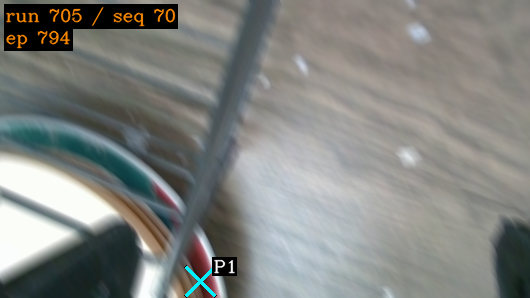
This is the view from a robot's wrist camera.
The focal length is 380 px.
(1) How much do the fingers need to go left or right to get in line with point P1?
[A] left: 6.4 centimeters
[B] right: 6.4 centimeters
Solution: A
